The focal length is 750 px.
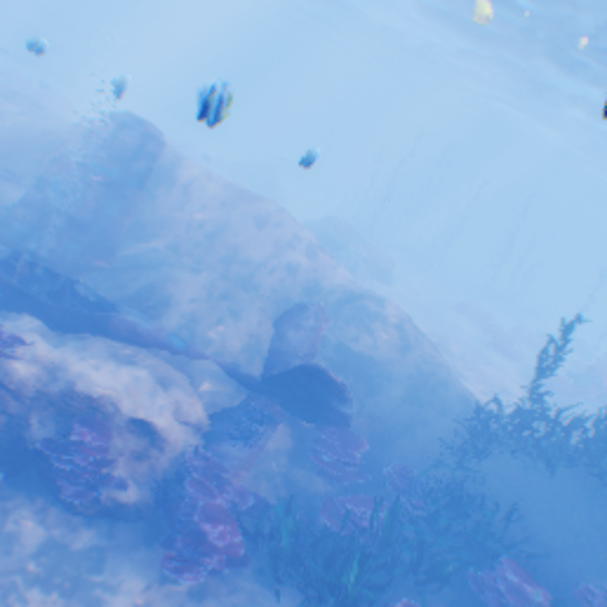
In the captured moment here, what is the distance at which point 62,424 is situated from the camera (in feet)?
42.2

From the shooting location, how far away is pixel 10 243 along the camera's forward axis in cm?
1778

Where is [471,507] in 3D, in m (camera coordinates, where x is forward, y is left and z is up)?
(14.44, -3.39, -4.12)

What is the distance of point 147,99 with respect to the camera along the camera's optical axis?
73729mm

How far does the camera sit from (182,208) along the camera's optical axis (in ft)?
71.2

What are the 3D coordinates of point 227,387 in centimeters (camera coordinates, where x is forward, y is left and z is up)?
(1512, 148, -176)

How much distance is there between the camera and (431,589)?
13.1 meters

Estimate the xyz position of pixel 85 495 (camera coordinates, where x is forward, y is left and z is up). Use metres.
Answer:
(12.22, 3.49, -3.17)

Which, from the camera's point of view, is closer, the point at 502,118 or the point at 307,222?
the point at 307,222

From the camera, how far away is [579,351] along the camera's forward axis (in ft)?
152

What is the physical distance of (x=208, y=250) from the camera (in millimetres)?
20691

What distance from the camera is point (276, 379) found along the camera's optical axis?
14975mm

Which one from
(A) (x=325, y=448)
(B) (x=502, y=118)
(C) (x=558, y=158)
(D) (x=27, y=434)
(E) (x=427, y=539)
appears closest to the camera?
(D) (x=27, y=434)

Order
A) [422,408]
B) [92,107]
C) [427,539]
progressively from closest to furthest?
[427,539]
[422,408]
[92,107]

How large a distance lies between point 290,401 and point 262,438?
109 cm

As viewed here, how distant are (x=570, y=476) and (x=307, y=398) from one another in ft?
18.5

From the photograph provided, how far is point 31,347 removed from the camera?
13.2 meters

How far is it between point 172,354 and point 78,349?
2152 mm

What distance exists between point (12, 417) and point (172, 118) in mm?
58483

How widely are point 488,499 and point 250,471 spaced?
15.8ft

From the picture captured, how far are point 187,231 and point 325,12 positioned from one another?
45.6 m

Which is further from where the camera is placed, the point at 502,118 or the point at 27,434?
the point at 502,118
